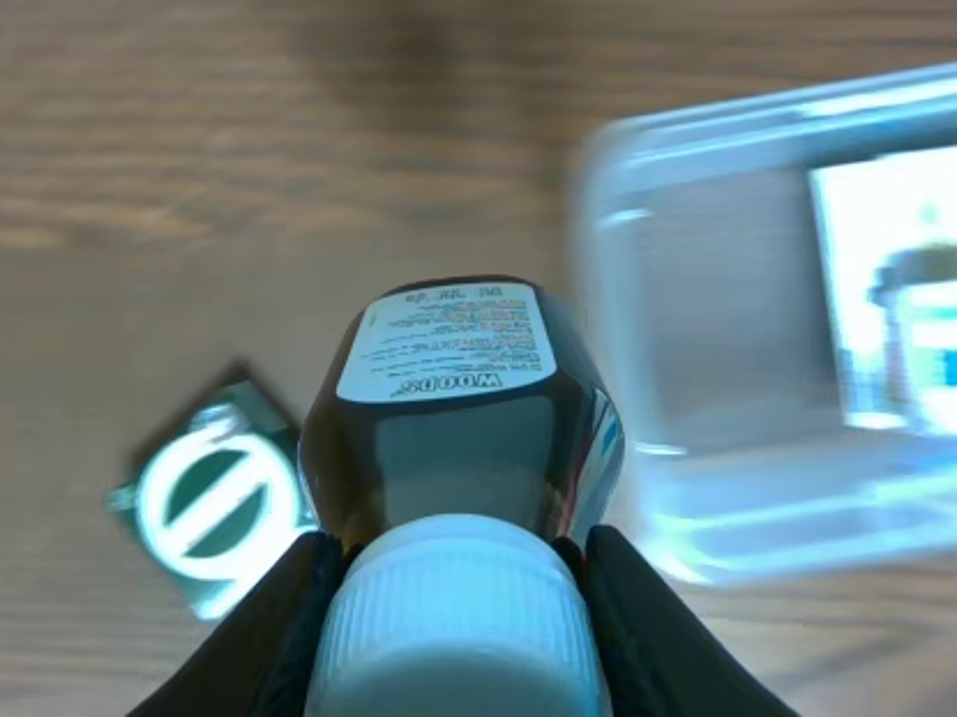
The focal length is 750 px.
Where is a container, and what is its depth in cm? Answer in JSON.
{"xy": [877, 245], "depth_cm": 27.7}
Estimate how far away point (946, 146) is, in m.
0.308
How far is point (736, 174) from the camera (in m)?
0.310
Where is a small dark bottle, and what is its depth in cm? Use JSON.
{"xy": [462, 439], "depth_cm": 9.1}
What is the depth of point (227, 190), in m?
0.310
